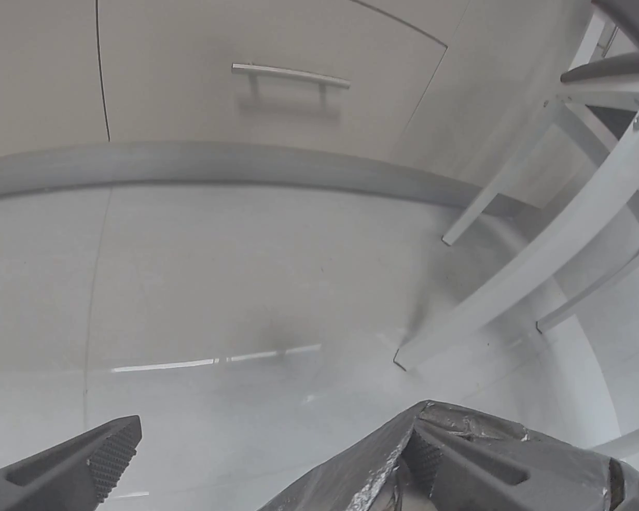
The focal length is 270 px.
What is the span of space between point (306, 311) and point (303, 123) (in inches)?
10.75

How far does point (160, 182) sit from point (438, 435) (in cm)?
50.7

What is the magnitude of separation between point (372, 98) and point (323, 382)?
40.6 centimetres

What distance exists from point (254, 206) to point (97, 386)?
0.365 meters

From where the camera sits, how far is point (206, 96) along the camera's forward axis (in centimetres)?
29.9

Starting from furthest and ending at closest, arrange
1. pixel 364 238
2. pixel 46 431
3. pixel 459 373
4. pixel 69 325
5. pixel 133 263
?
1. pixel 364 238
2. pixel 459 373
3. pixel 133 263
4. pixel 69 325
5. pixel 46 431

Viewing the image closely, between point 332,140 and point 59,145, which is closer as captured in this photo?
point 59,145

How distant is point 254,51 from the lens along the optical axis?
280mm

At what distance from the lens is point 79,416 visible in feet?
0.542

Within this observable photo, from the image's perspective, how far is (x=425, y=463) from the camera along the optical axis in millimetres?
69

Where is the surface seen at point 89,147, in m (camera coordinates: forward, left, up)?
(0.279, 0.309, 0.165)

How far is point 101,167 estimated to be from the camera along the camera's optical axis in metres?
0.347

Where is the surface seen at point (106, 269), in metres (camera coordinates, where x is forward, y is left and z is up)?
(0.280, 0.275, -0.012)

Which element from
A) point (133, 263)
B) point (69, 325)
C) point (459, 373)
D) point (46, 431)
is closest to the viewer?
point (46, 431)

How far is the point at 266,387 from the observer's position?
0.887 feet

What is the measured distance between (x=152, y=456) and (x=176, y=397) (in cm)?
6.5

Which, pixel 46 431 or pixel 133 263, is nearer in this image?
pixel 46 431

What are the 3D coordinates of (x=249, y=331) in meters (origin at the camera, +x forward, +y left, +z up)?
(0.306, 0.082, -0.092)

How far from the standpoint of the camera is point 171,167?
408 mm

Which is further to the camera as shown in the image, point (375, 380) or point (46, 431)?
point (375, 380)

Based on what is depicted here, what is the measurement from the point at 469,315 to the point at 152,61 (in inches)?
17.43

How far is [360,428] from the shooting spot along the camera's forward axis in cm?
27.9

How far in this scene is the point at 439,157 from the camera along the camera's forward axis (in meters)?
0.533
